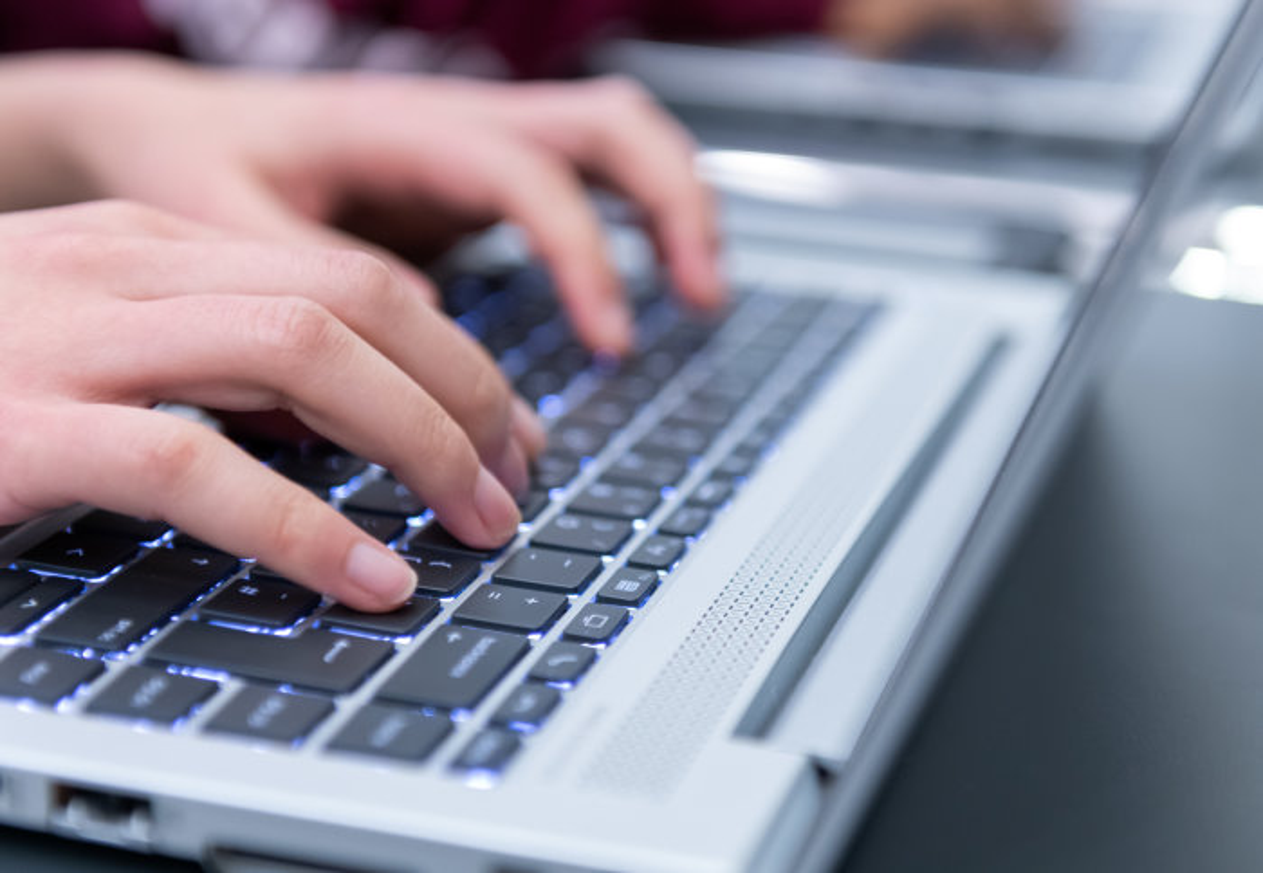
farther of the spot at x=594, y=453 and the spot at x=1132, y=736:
The spot at x=594, y=453
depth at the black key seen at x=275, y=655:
0.328 metres
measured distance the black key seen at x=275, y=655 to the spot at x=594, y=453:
0.111 metres
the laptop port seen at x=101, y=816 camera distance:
0.302 metres
